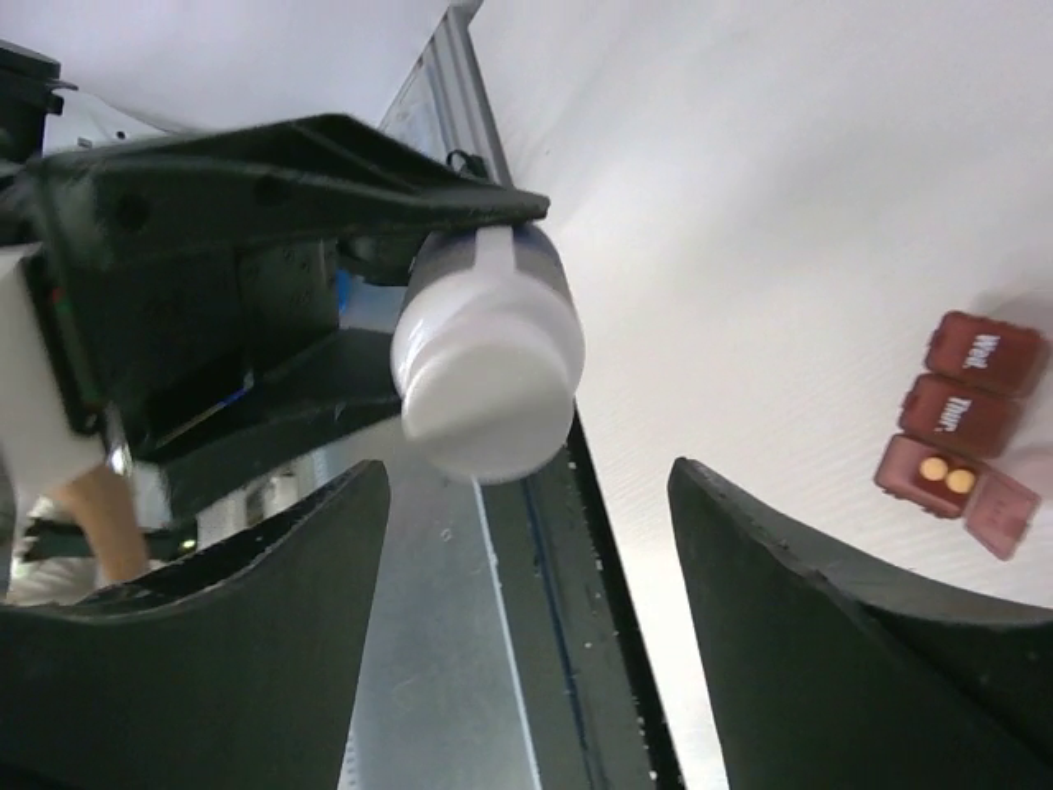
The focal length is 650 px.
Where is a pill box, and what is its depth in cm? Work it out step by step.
Location: (971, 420)
Edges: (949, 447), (970, 386)
Size in the image = sqrt((970 - 949)^2 + (447 - 386)^2) = 65 px
Physical size: about 2.7 cm
Depth = focal length * physical size / size in the image = 650 * 2.7 / 65 = 27.0 cm
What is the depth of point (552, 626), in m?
0.489
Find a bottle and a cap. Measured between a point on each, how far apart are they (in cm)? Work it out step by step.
Bottle: at (487, 346), depth: about 13.7 cm
Cap: at (487, 399), depth: about 14.4 cm
Difference in the image plane: about 1.1 cm
Depth difference = 14.4 - 13.7 = 0.7 cm
Straight-line distance = sqrt(difference in the image plane^2 + depth difference^2) = sqrt(1.1^2 + 0.7^2) = 1.3 cm
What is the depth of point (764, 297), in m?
0.375
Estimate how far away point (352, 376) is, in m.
0.209
